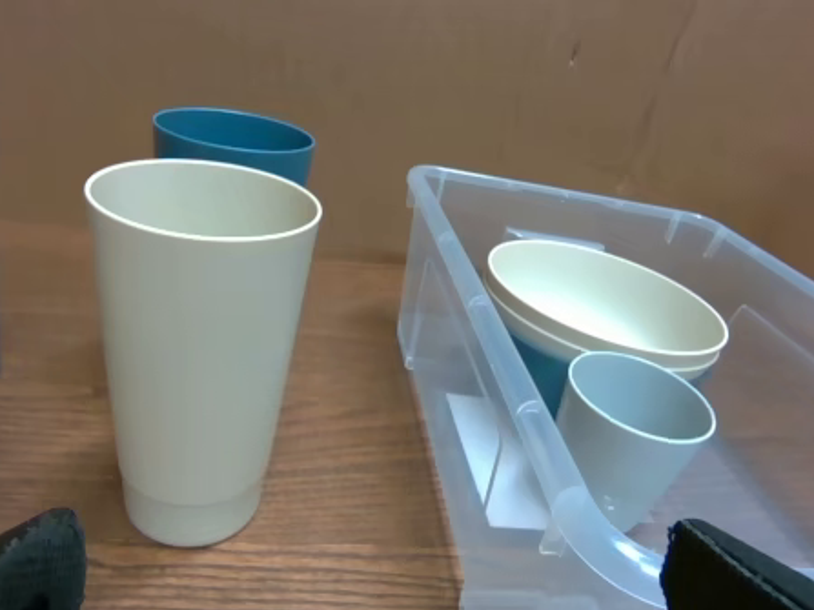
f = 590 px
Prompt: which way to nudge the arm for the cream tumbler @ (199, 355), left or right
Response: Left.

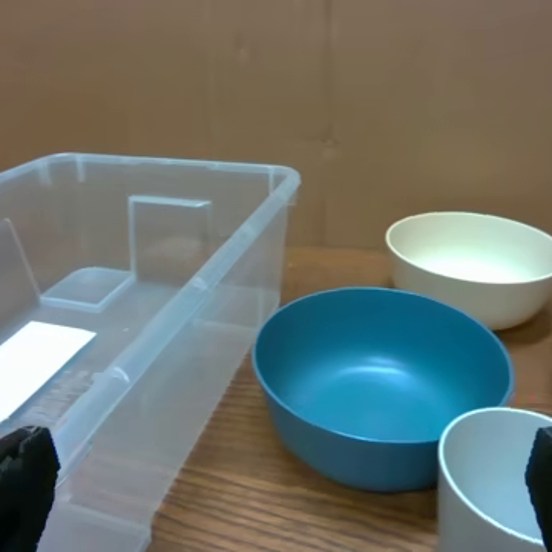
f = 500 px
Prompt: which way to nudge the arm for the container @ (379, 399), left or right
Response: Right.

